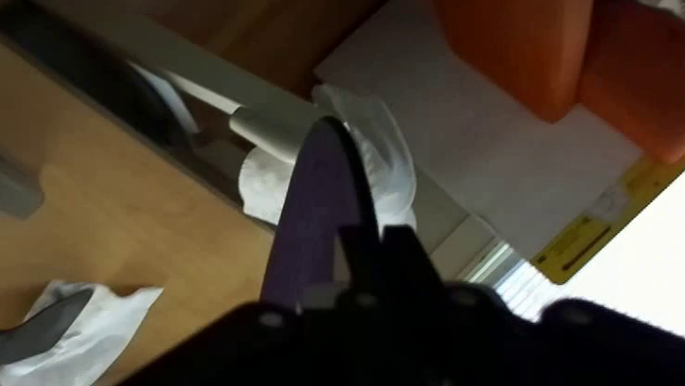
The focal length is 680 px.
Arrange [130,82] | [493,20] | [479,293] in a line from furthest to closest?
[493,20] > [130,82] > [479,293]

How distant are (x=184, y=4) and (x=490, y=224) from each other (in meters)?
0.86

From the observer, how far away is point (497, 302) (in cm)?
13.4

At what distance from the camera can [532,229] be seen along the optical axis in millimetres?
1567

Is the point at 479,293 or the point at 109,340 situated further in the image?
the point at 109,340

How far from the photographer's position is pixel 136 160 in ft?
2.08

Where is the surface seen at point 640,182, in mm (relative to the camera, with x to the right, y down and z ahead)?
(625, -23, 1541)

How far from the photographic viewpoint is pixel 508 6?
52.07 inches

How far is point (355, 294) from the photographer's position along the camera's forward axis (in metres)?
0.13

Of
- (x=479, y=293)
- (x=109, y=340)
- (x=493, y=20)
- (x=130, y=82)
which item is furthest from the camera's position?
(x=493, y=20)

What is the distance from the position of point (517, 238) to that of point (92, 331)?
1067 millimetres

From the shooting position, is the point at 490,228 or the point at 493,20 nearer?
the point at 493,20

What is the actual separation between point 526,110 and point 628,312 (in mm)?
499

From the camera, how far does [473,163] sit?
1.66m

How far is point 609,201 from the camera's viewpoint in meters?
1.54

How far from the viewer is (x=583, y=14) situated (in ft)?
4.04

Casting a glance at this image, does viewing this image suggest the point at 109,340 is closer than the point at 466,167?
Yes

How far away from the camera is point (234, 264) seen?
86.2 cm

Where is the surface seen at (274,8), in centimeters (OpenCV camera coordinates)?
(-17.3, -46.7, 171.4)

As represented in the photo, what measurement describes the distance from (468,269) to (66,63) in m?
1.08

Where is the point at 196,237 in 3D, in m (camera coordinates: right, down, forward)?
(-0.170, 0.051, 0.772)

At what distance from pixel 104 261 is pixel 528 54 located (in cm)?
101.0

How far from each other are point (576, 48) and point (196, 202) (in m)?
0.89
